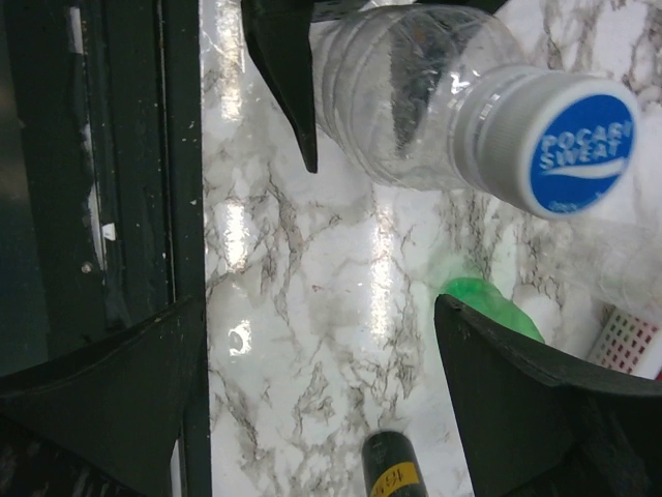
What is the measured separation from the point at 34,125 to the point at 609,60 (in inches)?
20.06

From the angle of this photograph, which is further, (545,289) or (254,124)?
(545,289)

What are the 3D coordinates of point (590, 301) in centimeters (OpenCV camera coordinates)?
(25.6, 5.1, 40.2)

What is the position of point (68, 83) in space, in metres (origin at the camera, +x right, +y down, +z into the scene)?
(-0.231, -0.146, 0.350)

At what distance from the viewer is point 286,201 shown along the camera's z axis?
377 mm

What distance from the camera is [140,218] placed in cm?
38.2

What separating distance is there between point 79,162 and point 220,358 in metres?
0.229

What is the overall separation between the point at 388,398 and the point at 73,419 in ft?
1.271

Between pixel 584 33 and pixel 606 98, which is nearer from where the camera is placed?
pixel 606 98

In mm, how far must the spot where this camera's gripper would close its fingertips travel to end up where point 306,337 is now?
270

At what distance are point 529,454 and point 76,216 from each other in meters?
0.416

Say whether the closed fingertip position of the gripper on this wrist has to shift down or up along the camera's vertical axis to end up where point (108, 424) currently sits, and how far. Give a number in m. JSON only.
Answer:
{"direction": "down", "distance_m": 0.017}

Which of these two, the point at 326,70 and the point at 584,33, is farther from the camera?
the point at 584,33

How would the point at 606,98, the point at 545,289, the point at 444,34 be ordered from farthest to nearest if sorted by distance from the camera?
the point at 545,289, the point at 444,34, the point at 606,98

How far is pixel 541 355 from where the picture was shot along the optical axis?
0.287ft

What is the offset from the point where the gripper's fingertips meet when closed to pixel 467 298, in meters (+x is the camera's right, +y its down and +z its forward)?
(0.122, 0.022, 0.203)

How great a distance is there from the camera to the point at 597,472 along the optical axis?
0.198 feet

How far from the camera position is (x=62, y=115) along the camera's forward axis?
0.356 meters

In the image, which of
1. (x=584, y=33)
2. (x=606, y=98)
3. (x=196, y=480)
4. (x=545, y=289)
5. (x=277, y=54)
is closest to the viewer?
(x=606, y=98)

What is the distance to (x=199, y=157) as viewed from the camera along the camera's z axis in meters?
0.375

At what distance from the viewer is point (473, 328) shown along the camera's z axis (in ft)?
0.349

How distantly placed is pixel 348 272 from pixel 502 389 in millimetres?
307

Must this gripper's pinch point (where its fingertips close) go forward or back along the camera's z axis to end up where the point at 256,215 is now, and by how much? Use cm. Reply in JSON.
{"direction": "forward", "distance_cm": 23.2}

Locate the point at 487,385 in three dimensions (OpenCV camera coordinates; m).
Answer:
(0.037, 0.032, 0.096)

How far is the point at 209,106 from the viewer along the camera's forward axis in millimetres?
357

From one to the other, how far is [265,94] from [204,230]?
0.445 feet

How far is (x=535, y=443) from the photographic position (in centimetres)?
7.4
